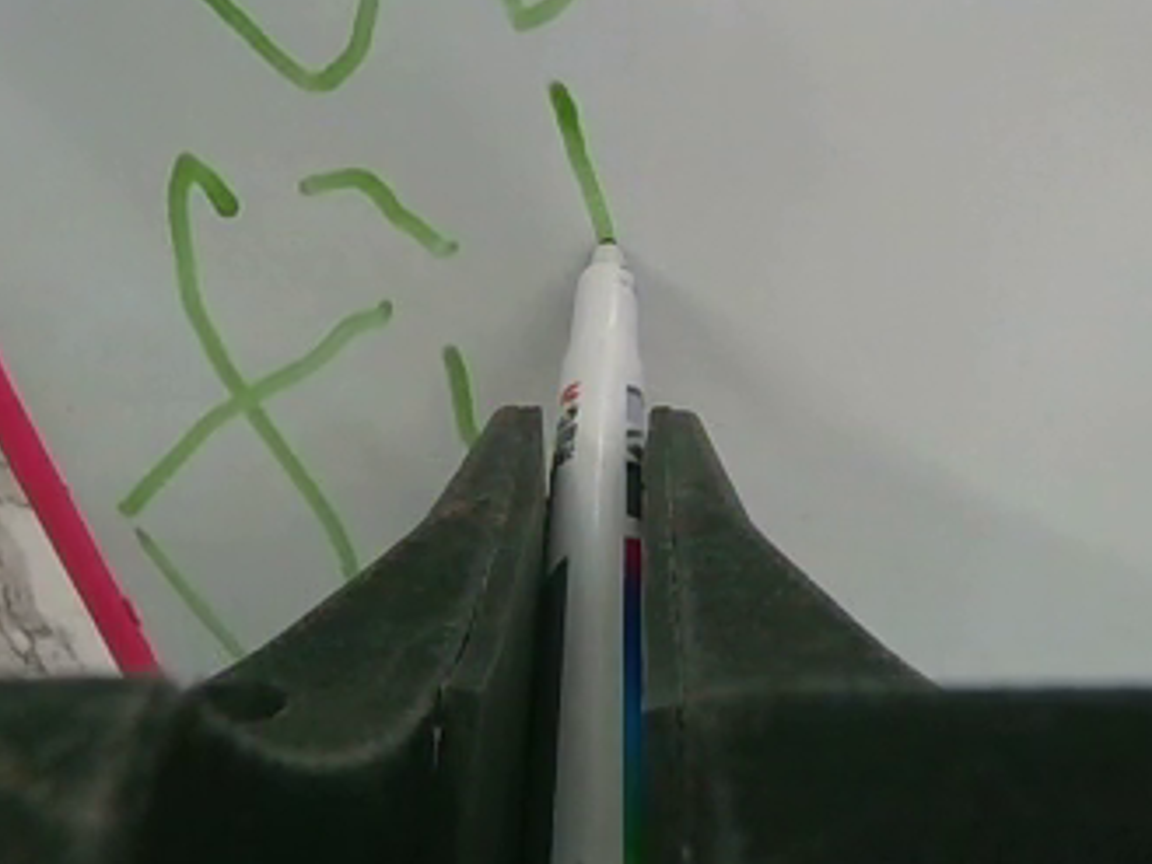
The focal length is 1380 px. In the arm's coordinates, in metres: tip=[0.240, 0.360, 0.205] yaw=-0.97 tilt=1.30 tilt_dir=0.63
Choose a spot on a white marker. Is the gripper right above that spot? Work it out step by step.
White marker: pixel (590, 470)
Where the gripper would land: (608, 448)
Offset right in the image ≈ 0.001 m
Offset up in the image ≈ -0.007 m
Image right, in the arm's axes = (cos(yaw), sin(yaw)) = (cos(-0.97), sin(-0.97)) = (0.565, -0.825)
Image up, in the arm's axes = (-sin(yaw), cos(yaw)) = (0.825, 0.565)
Move = offset right × image right + offset up × image up = 0.001 × (0.565, -0.825) + (-0.007) × (0.825, 0.565) = (-0.005, -0.005) m
Target = tip + move = (0.240, 0.360) + (-0.005, -0.005) = (0.235, 0.355) m
Distance to move = √((-0.005)² + (-0.005)²) = 0.007 m
Lined up (within 0.02 m)? 0.007 < 0.02, so yes
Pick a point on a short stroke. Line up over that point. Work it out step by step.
Short stroke: pixel (292, 351)
Where the gripper would land: (608, 448)
Offset right in the image ≈ -0.047 m
Offset up in the image ≈ 0.024 m
Image right, in the arm's axes = (cos(yaw), sin(yaw)) = (cos(-0.97), sin(-0.97)) = (0.565, -0.825)
Image up, in the arm's axes = (-sin(yaw), cos(yaw)) = (0.825, 0.565)
Move = offset right × image right + offset up × image up = -0.047 × (0.565, -0.825) + 0.024 × (0.825, 0.565) = (-0.007, 0.052) m
Target = tip + move = (0.240, 0.360) + (-0.007, 0.052) = (0.233, 0.412) m
Distance to move = √((-0.007)² + 0.052²) = 0.052 m
Lined up to begin with (within 0.02 m)? 0.052 ≥ 0.02, so no
